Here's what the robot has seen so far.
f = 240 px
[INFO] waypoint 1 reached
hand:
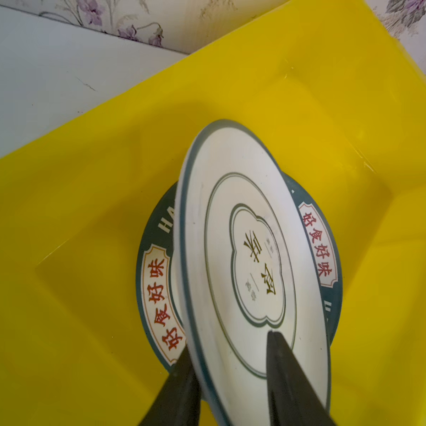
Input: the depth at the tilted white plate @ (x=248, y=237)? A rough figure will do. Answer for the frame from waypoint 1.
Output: 14 cm
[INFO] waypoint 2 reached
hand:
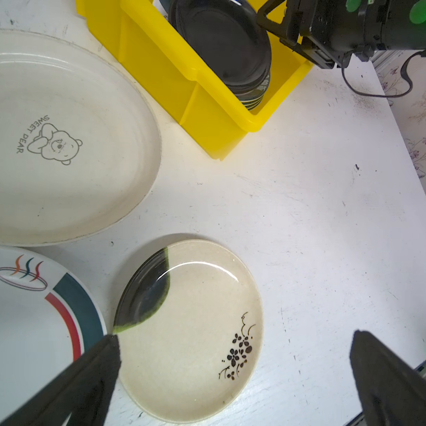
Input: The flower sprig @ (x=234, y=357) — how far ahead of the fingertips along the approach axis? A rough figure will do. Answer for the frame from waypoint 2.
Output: 10 cm
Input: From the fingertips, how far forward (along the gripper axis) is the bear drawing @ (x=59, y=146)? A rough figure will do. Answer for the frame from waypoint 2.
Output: 18 cm
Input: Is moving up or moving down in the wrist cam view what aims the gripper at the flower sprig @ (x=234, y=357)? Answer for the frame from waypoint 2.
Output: down
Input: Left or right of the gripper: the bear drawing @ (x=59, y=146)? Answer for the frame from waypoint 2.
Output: left
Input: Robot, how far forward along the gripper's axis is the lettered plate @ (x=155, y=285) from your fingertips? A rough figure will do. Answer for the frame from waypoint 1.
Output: 7 cm
